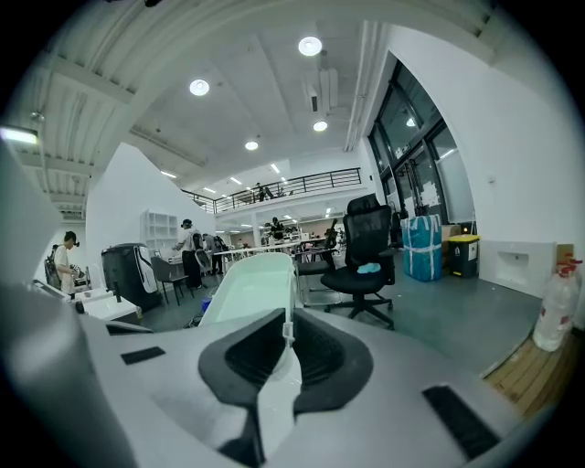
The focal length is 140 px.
1. Which one is closer up, pixel (386,181) or pixel (398,176)?
A: pixel (398,176)
B: pixel (386,181)
A
2. Compared to pixel (356,304), how much farther from the lens is pixel (199,150)?
A: 3.6 m
B: 1.8 m
C: 2.6 m
D: 5.1 m
A
3. Estimate the extra distance from the camera to pixel (373,143) compared with pixel (319,268).
A: 4.8 m
B: 2.5 m
B
4. Pixel (367,176): less than 3 m from camera?
A: No
B: Yes
A
